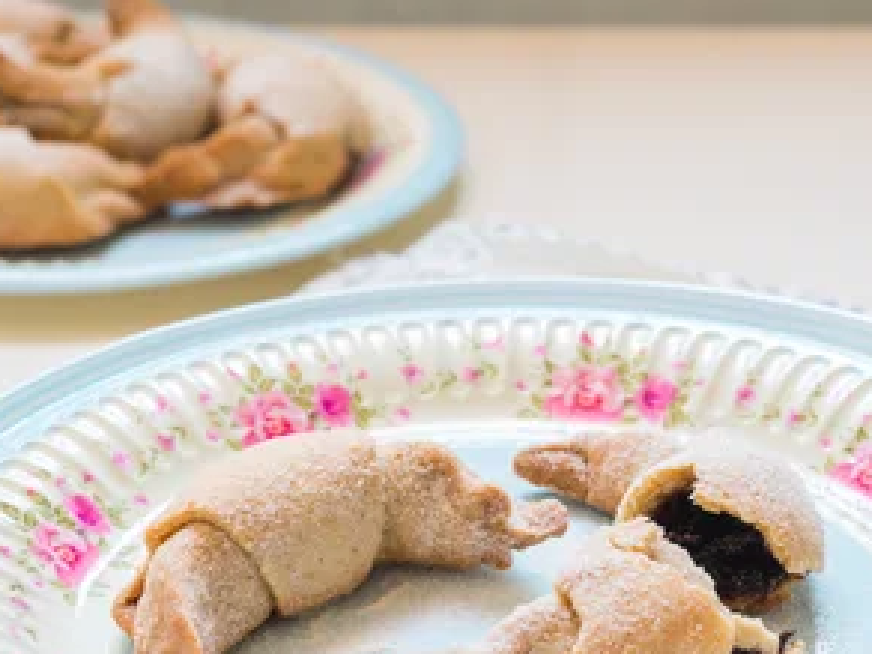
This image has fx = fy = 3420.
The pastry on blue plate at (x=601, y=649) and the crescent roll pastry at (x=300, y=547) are 7.0 centimeters apart.
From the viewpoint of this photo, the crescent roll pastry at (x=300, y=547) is 64.4 centimeters away.
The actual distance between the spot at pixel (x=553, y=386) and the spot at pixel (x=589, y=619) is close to 13.5 centimeters.
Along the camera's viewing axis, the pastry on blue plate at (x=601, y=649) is 60.5 centimeters out.
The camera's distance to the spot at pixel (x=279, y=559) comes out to 64.1 centimeters.
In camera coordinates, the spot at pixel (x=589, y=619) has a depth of 61.0 centimeters.
